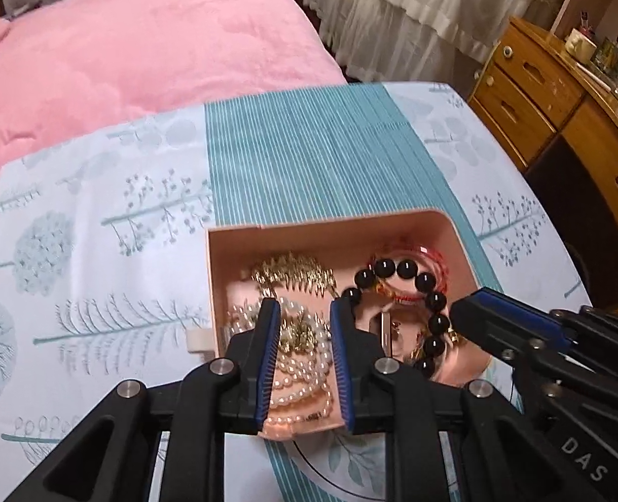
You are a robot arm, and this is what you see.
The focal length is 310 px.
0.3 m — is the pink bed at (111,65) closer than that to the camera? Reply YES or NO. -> NO
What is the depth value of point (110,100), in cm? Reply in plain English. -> Point (110,100) is at a depth of 52.0 cm.
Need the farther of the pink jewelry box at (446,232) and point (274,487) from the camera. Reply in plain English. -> When the pink jewelry box at (446,232) and point (274,487) are compared by camera distance, the farther is the pink jewelry box at (446,232).
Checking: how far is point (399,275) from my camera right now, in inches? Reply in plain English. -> Along the camera's viewing axis, point (399,275) is 9.1 in out.
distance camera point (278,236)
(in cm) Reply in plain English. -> Point (278,236) lies at roughly 22.9 cm from the camera.
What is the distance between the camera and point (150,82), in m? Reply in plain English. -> Seen from the camera, point (150,82) lies at a depth of 0.554 m.
